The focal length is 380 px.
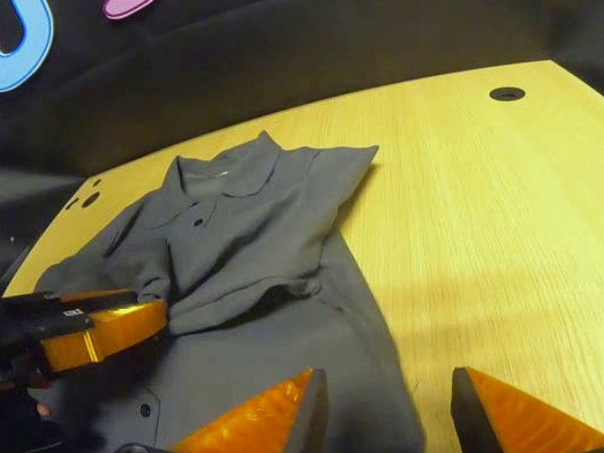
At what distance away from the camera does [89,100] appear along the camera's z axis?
24.59 inches

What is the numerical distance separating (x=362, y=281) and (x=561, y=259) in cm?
15.9

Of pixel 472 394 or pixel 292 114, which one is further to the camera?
pixel 292 114

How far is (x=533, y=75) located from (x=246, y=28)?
482mm

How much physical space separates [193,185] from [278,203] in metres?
0.227

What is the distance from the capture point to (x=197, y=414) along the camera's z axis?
25.1 centimetres

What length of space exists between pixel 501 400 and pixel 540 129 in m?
0.394

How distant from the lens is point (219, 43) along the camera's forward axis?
53.7 cm

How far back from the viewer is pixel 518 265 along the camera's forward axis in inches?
9.78

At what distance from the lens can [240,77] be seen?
23.81 inches

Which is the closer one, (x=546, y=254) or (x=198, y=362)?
(x=546, y=254)

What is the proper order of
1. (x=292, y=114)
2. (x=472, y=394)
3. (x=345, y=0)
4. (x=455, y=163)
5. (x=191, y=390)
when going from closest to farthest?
(x=472, y=394) < (x=191, y=390) < (x=455, y=163) < (x=345, y=0) < (x=292, y=114)

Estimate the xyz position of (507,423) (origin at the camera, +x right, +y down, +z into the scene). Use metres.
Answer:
(0.061, 0.072, 0.088)

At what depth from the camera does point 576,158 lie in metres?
0.303

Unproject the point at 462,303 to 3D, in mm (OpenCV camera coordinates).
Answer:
(115, 66, 246)

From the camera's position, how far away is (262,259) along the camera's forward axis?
0.291 m

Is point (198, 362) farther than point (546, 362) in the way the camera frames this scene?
Yes

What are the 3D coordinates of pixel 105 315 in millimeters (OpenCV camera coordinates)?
(-164, 80, 264)

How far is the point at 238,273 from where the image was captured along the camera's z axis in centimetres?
29.0

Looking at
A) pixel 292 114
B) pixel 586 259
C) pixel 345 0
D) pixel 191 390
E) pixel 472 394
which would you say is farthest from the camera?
pixel 292 114

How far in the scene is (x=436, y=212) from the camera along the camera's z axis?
1.082 feet

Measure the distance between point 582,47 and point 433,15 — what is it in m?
0.290

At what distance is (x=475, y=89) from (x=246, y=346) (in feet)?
1.697
